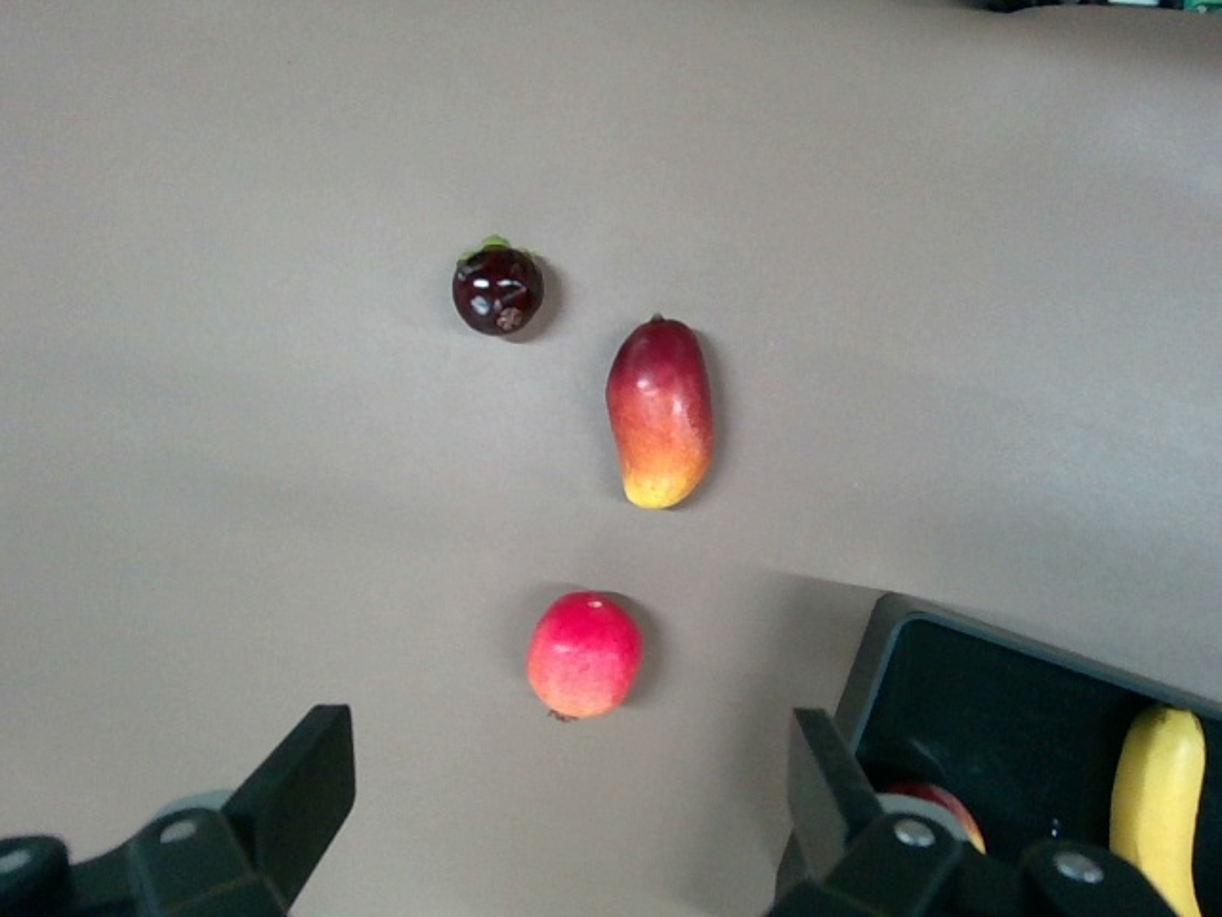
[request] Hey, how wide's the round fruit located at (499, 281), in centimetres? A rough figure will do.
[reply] 6 cm.
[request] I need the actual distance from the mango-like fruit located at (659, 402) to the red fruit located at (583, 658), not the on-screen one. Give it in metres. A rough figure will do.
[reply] 0.17 m.
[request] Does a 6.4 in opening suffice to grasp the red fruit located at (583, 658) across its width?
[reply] Yes.
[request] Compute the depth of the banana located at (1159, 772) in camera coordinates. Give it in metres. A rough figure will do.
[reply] 0.43 m.
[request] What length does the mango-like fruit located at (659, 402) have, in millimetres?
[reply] 116 mm.
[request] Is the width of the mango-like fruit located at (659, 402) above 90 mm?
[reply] No.
